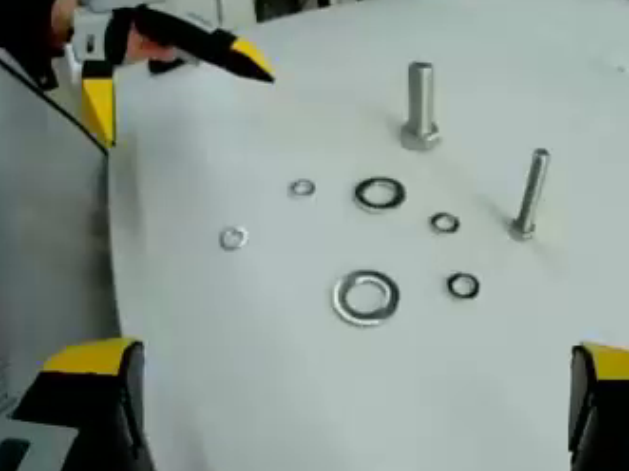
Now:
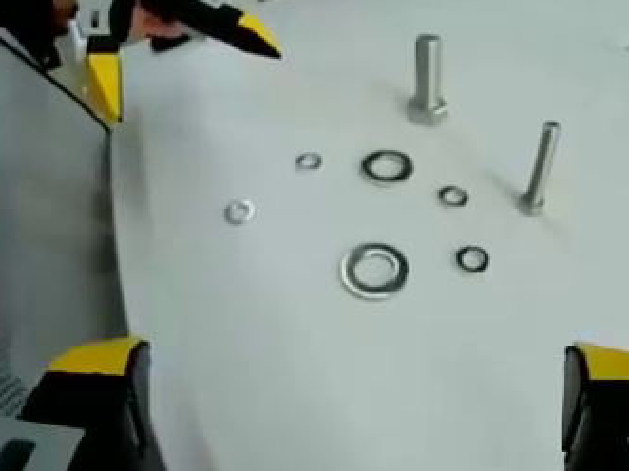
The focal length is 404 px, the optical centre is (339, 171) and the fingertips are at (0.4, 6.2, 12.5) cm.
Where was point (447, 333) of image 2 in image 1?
[437, 358]
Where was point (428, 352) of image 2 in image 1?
[419, 377]
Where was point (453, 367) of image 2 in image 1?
[443, 392]
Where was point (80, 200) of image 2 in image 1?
[78, 222]
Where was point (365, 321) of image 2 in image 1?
[358, 347]
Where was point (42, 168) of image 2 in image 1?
[40, 189]
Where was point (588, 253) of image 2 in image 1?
[577, 278]
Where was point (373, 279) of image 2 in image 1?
[365, 306]
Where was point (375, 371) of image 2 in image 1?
[366, 396]
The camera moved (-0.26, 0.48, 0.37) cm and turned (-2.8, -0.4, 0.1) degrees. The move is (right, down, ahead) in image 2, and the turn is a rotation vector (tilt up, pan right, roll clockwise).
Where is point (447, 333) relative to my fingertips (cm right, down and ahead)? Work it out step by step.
In image 1: (437, 358)
Lens distortion: too large to triangulate
Depth ≈ 17.3 cm
Right of the camera ≈ 5.1 cm
Down from the camera ≈ 7.5 cm
From the fingertips = (right, down, depth) − fingertips = (5.1, 7.5, 17.3) − (0.4, 6.2, 12.5) = (4.7, 1.3, 4.8) cm
Between the fingers? no
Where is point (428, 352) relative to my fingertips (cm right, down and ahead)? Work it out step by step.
In image 1: (419, 377)
Lens distortion: too large to triangulate
Depth ≈ 16.7 cm
Right of the camera ≈ 4.1 cm
Down from the camera ≈ 8.2 cm
From the fingertips = (right, down, depth) − fingertips = (4.1, 8.2, 16.7) − (0.4, 6.2, 12.5) = (3.7, 2.0, 4.2) cm
Between the fingers? no
